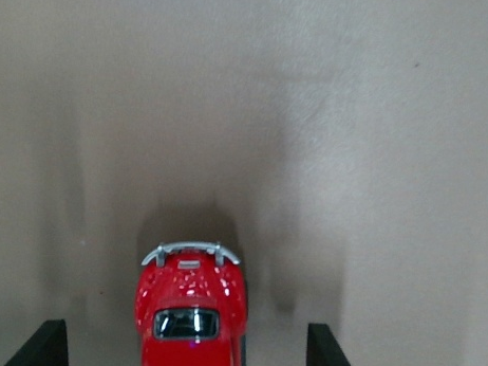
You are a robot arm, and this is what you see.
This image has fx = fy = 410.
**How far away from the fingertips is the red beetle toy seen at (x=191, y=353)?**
approximately 22 mm

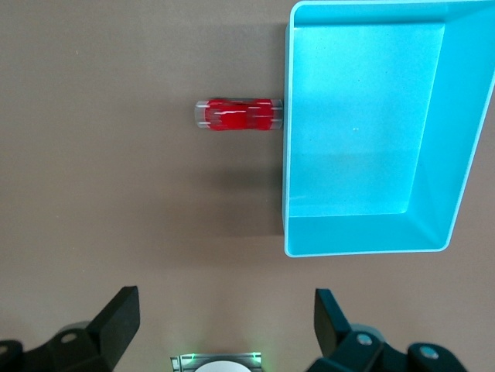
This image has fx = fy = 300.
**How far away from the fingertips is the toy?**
approximately 302 mm

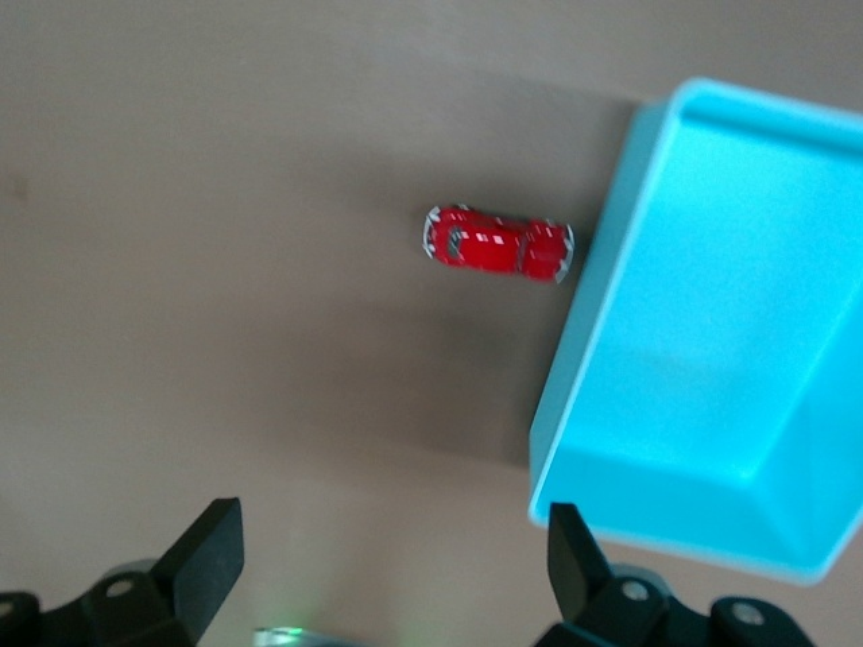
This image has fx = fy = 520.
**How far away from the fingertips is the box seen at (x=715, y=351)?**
approximately 386 mm

